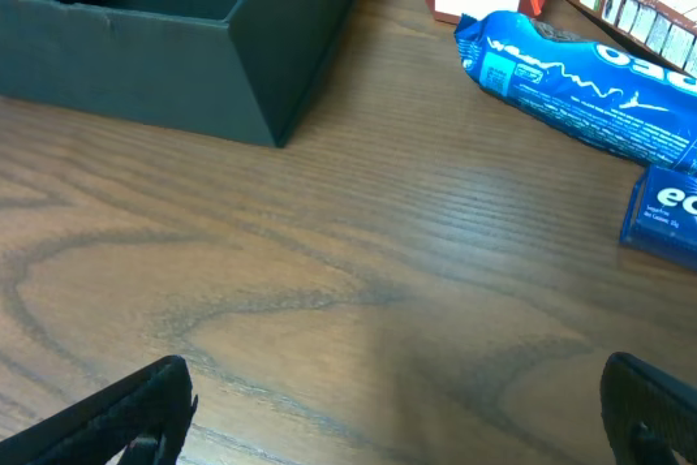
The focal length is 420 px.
* **range to the blue Oreo pack located at 616,90 from gripper tips:** 18.3 centimeters.
